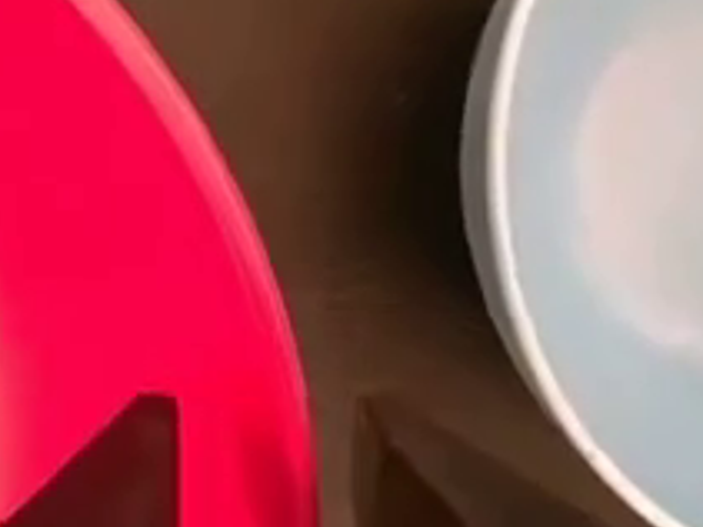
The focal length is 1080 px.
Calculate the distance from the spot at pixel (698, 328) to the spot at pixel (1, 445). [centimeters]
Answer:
about 15.9 centimeters
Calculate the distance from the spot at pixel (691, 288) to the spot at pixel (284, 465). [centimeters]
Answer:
about 16.0 centimeters
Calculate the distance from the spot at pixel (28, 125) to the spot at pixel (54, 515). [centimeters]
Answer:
about 6.2 centimeters
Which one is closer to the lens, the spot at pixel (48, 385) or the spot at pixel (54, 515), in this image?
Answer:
the spot at pixel (54, 515)
